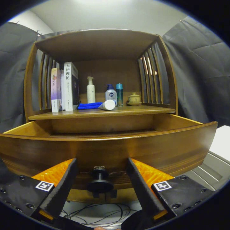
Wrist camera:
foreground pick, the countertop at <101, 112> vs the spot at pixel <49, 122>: The countertop at <101, 112>
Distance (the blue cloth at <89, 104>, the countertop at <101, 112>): 188 mm
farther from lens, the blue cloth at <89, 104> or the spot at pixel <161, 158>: The blue cloth at <89, 104>
